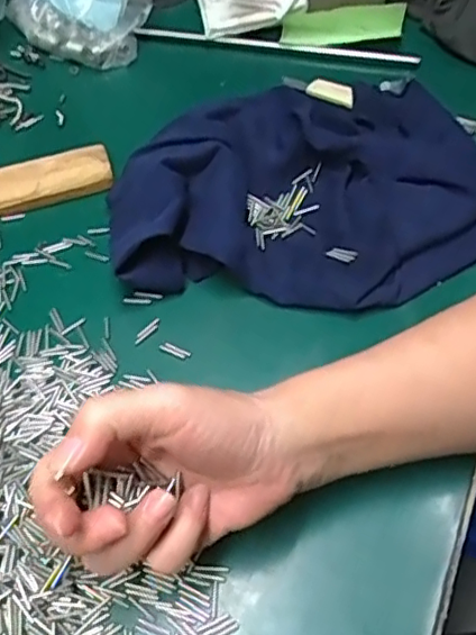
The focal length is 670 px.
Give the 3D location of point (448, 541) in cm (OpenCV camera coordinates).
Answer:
(10.4, 11.1, 33.3)

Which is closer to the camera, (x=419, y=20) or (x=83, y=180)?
(x=83, y=180)

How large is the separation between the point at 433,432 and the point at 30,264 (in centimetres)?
27.5

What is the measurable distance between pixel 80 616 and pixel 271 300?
209 mm

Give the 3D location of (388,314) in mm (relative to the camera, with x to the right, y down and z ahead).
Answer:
(90, -2, 406)

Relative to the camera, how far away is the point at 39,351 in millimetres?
405

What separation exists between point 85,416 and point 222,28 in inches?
16.15

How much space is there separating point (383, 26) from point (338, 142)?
0.17 m

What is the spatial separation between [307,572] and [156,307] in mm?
182

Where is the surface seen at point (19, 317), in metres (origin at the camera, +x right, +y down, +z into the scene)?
(-0.139, 0.000, 0.417)

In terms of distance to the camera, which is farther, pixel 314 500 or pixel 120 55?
pixel 120 55

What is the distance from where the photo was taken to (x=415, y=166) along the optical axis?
17.06 inches

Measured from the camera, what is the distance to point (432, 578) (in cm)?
32.6

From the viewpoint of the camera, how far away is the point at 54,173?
46.8cm

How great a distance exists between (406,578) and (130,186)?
28.4cm

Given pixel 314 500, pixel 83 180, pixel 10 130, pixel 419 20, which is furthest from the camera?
pixel 419 20

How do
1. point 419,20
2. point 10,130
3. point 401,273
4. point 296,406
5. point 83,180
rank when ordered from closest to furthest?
1. point 296,406
2. point 401,273
3. point 83,180
4. point 10,130
5. point 419,20

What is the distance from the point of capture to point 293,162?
1.491 feet

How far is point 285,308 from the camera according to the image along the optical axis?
413 mm

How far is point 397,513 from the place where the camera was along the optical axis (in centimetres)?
33.8

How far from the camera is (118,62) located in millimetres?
544

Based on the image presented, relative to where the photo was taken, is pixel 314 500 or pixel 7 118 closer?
pixel 314 500

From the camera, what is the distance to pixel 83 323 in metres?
0.41
